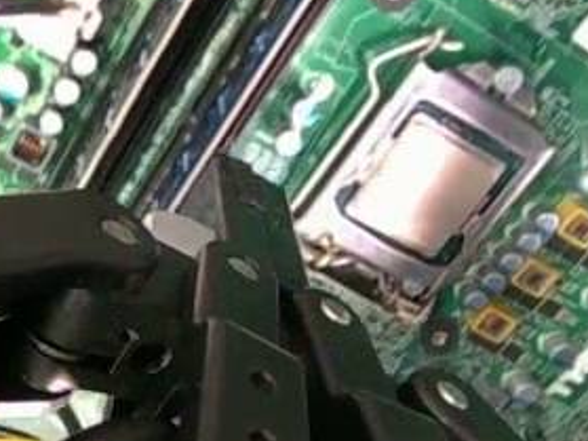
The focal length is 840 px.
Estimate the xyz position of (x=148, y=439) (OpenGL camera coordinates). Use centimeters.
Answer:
(-1.5, -2.3, -8.6)

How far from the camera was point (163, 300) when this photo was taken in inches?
4.65

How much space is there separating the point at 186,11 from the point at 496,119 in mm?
84

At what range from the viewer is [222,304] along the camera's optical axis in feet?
0.36

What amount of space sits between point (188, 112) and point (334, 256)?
2.36 inches

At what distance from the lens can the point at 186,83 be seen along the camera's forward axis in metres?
0.21

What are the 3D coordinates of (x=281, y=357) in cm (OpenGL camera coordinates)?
(-0.2, -1.7, -10.2)

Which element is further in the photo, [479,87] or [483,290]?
[483,290]

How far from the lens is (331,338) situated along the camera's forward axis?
124mm

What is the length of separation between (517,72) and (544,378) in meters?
0.10

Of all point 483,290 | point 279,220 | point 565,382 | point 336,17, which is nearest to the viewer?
point 279,220

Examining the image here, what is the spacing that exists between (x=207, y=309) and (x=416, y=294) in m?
0.15

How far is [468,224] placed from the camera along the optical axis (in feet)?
0.78

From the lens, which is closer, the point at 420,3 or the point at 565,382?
the point at 420,3

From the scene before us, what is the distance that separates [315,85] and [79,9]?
66 mm

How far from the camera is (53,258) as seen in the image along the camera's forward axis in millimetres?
102

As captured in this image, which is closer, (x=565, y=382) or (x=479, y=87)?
(x=479, y=87)

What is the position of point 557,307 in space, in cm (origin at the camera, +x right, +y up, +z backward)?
(7.8, -2.6, -26.1)

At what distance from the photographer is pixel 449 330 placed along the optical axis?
0.26 metres

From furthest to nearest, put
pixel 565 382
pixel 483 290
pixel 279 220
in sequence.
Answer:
pixel 565 382 → pixel 483 290 → pixel 279 220

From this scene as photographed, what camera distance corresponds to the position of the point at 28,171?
217mm

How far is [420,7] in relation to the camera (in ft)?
0.70
